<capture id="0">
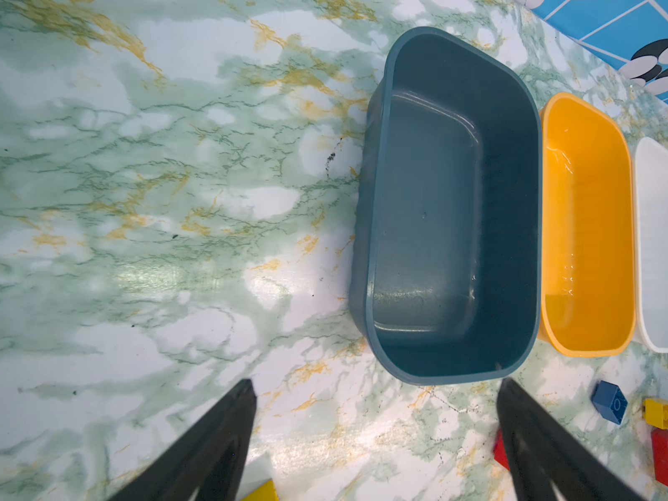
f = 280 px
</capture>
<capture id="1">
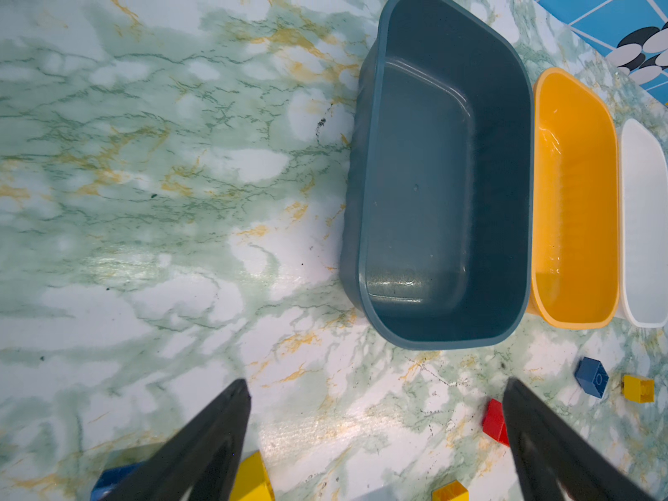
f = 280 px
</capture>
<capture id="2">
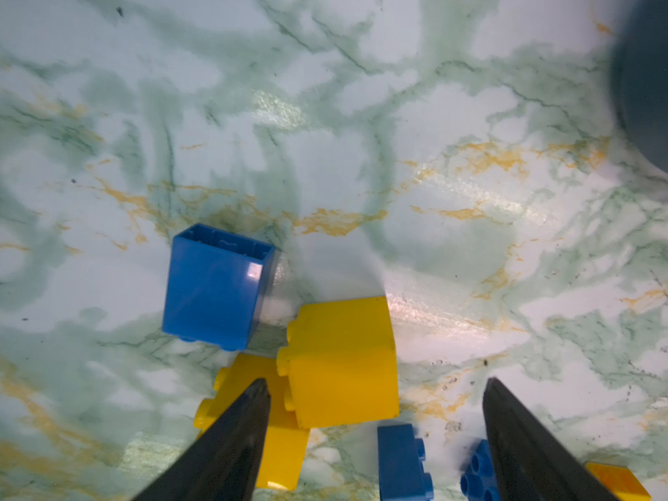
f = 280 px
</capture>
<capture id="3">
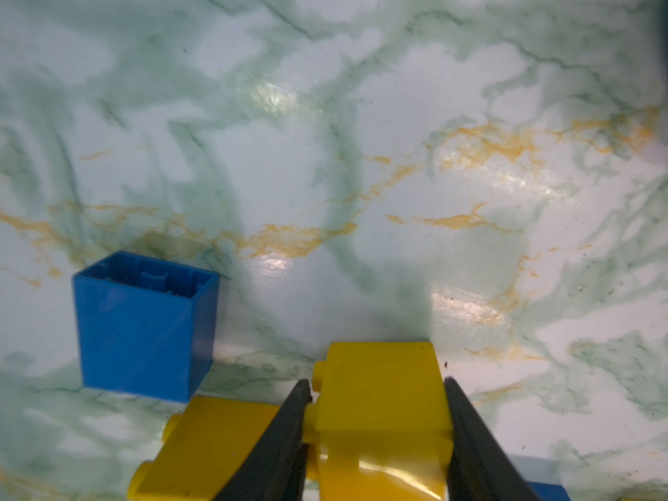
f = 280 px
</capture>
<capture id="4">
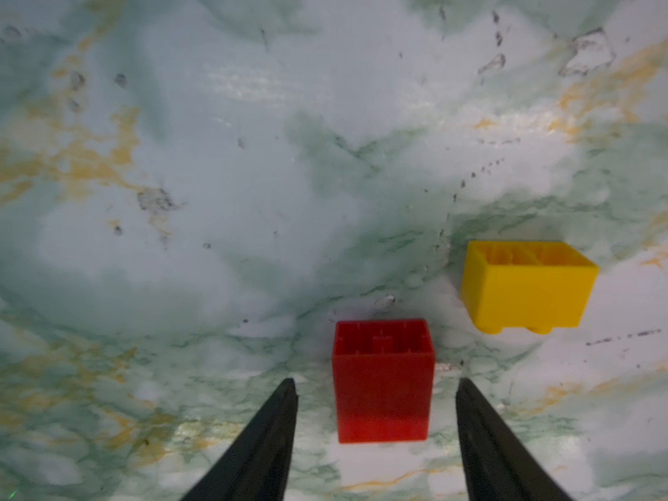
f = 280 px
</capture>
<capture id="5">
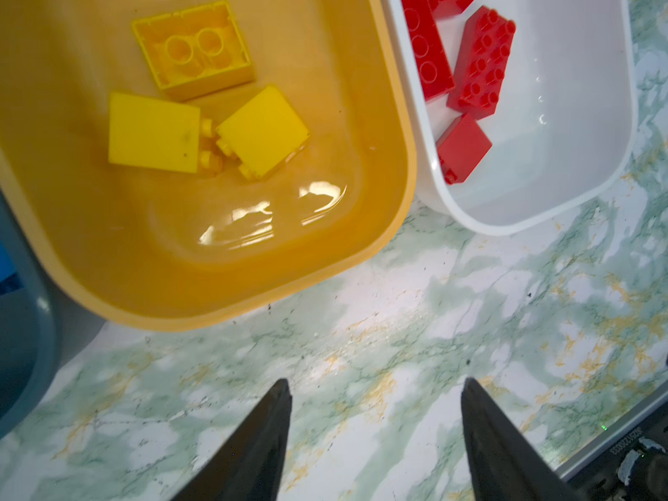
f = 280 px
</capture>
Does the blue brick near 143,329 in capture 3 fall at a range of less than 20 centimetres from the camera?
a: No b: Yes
b
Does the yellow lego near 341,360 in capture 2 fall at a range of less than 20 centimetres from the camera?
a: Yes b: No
a
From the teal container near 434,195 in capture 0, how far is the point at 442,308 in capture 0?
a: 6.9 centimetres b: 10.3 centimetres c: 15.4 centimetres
b
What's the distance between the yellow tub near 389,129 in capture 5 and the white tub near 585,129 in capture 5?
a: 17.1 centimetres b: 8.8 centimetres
a
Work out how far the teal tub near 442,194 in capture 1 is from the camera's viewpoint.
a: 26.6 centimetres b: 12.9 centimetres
a
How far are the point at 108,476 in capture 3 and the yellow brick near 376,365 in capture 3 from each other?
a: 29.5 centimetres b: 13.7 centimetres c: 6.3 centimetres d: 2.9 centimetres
b
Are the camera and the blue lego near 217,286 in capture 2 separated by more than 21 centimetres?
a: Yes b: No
b
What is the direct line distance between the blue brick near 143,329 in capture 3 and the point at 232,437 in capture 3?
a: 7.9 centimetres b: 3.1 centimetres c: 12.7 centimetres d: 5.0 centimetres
d
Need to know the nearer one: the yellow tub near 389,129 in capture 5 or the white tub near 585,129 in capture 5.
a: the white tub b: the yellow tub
b
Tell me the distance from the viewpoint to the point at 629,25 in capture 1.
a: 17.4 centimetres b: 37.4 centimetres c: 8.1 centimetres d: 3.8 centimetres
b
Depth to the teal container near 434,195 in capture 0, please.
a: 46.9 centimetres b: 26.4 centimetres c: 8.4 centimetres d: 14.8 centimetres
b
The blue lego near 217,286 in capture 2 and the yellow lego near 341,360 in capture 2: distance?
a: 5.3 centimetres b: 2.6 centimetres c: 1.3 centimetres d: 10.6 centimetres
a
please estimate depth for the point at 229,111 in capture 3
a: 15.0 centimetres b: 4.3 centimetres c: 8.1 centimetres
c
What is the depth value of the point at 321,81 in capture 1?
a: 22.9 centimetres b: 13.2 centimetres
a
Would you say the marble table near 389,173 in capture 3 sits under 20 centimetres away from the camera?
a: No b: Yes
b
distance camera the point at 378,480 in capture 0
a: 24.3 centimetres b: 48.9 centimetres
a
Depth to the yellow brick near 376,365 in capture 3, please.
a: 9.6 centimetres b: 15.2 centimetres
a
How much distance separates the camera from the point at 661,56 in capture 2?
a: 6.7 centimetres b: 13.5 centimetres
a
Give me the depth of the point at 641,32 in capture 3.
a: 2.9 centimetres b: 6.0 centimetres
b
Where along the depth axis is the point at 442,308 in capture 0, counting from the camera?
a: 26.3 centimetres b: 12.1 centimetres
a
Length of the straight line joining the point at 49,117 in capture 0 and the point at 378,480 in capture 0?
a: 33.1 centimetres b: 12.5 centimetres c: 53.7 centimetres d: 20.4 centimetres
a
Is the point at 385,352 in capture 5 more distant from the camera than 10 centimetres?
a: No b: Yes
b
